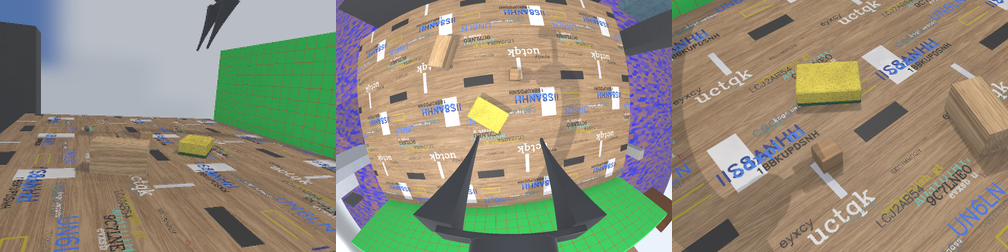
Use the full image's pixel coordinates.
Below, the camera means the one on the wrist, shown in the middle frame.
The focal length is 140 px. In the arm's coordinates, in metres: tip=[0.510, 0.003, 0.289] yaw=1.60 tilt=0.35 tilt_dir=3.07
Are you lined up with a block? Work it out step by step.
Block: pixel (443, 53)
Spot straight below the gripper: (504, 117)
Offset right in the picture ≈ -0.186 m
Offset up in the picture ≈ 0.192 m
Picture right, in the arm's axes = (cos(yaw), sin(yaw)) = (cos(1.60), sin(1.60)) = (-0.029, 1.000)
Picture up, in the arm's axes = (-sin(yaw), cos(yaw)) = (-1.000, -0.029)
Move = offset right · picture right + offset up · picture up = -0.186 · (-0.029, 1.000) + 0.192 · (-1.000, -0.029) = (-0.187, -0.192) m
Target = tip + move = (0.510, 0.003) + (-0.187, -0.192) = (0.323, -0.189) m
Length of the move = √((-0.187)² + (-0.192)²) = 0.268 m
Lined up (within 0.02 m)? 0.268 ≥ 0.02, so no
